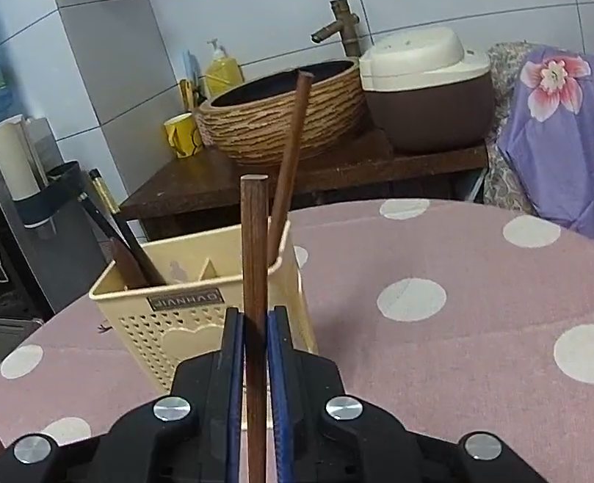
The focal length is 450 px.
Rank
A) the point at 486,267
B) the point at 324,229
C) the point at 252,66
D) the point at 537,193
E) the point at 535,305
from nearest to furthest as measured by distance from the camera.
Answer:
the point at 535,305, the point at 486,267, the point at 324,229, the point at 537,193, the point at 252,66

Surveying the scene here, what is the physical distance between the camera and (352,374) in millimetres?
383

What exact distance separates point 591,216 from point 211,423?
75.7cm

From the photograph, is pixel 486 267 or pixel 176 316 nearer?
pixel 176 316

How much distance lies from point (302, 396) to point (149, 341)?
0.826 ft

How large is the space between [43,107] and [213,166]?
1.507ft

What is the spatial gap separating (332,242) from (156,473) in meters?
0.528

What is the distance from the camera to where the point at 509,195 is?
2.407 ft

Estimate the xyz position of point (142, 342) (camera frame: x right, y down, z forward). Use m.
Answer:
(-0.112, 0.076, 0.312)

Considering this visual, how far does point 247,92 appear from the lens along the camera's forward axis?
1082 millimetres

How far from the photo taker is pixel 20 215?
2.799 ft

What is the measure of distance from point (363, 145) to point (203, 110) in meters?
0.346

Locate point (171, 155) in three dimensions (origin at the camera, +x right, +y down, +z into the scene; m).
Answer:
(-0.351, -0.241, 1.217)

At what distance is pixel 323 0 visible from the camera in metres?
1.068

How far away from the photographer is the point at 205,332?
0.298 m

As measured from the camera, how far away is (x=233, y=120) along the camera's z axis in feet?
2.778

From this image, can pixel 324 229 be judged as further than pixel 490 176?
No

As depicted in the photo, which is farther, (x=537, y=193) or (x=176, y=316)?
(x=537, y=193)

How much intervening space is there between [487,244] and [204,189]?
60.5 cm

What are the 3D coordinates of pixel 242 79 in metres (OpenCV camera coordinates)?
(-0.149, -0.456, 1.210)

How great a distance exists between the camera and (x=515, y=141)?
697 millimetres

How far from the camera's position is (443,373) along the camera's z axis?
1.159 ft

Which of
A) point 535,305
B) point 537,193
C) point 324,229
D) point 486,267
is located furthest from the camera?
point 537,193
